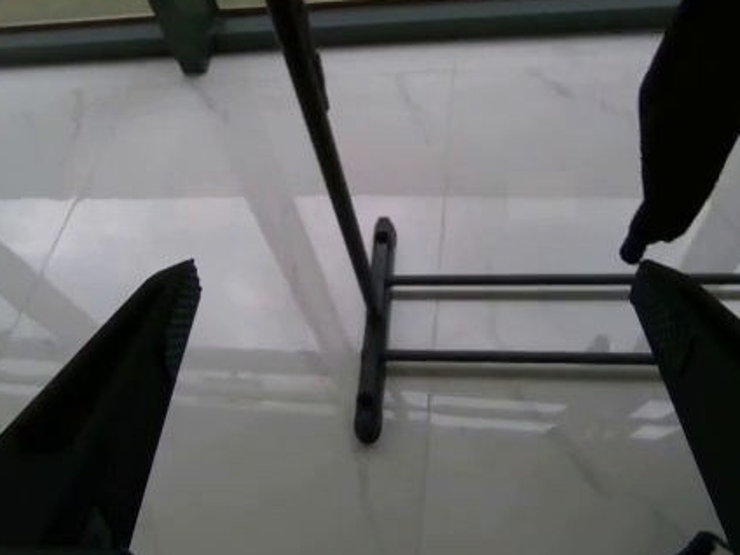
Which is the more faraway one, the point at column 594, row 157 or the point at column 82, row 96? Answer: point at column 82, row 96
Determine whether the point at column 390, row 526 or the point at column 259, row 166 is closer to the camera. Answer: point at column 390, row 526
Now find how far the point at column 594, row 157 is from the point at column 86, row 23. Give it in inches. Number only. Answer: 49.5
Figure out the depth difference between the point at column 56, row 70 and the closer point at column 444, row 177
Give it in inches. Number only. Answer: 13.2
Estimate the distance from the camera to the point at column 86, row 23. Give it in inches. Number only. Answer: 56.5
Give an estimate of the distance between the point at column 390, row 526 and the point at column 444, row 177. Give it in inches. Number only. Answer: 25.2
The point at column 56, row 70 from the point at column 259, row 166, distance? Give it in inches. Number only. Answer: 27.1
